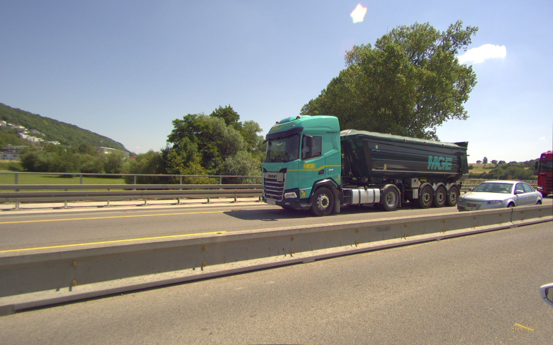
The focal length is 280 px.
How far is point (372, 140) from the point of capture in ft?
39.1

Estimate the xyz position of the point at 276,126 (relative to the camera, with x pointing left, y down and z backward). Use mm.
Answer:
(100, -1885, -11417)

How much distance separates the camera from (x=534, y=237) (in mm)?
7183

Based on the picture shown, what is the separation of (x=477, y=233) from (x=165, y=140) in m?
50.9

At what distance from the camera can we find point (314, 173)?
10188mm

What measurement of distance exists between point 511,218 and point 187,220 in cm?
1024

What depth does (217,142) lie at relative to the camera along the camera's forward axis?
5851cm

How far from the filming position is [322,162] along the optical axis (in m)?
10.3

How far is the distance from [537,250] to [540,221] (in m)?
5.38

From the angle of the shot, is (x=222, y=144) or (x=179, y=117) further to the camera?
(x=222, y=144)

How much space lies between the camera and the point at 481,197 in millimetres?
11098

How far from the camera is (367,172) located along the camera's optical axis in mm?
12325

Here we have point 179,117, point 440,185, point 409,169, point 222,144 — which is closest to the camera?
point 409,169

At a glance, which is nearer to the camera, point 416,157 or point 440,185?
point 416,157

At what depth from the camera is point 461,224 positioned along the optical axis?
7569mm

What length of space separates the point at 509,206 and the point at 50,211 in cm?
1502

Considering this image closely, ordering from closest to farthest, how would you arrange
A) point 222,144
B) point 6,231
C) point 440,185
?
1. point 6,231
2. point 440,185
3. point 222,144

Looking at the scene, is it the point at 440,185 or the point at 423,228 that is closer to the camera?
the point at 423,228

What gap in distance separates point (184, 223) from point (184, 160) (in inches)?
1626

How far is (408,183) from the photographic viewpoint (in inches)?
535

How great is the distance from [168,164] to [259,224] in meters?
45.3

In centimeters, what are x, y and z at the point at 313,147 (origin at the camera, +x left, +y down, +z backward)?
(-133, -101, -1080)

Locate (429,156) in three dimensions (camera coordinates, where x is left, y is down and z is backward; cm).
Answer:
(-746, -86, -1400)
